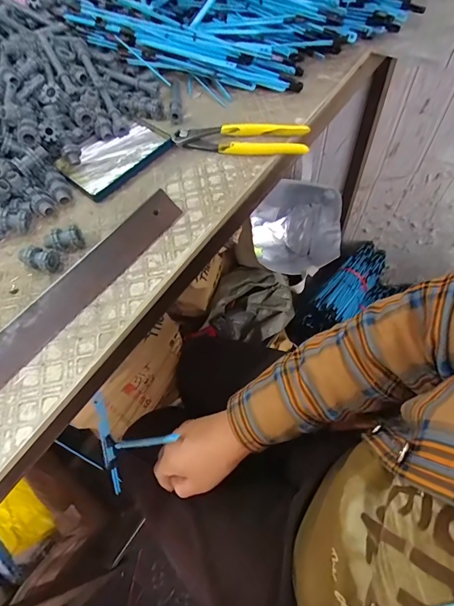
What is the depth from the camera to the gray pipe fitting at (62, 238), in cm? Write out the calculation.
Opposite edges: (43, 244), (83, 237)
Actual span across the line of sight ≈ 4.4 cm
Span in pixels = √((83 − 43)² + (244 − 237)²) = 41 px
Focal length ≈ 360 px
Distance = focal length × actual span ÷ span in pixels = 360 × 4.4 ÷ 41 = 38.6 cm
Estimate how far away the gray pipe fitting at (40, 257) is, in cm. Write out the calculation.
Opposite edges: (18, 255), (61, 263)
Actual span across the line of sight ≈ 4.6 cm
Span in pixels = √((61 − 18)² + (263 − 255)²) = 44 px
Distance = focal length × actual span ÷ span in pixels = 360 × 4.6 ÷ 44 = 37.6 cm
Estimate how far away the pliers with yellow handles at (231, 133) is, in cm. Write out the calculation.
Opposite edges: (139, 125), (310, 129)
Actual span across the line of sight ≈ 21.4 cm
Span in pixels = √((310 − 139)² + (129 − 125)²) = 171 px
Distance = focal length × actual span ÷ span in pixels = 360 × 21.4 ÷ 171 = 45.1 cm
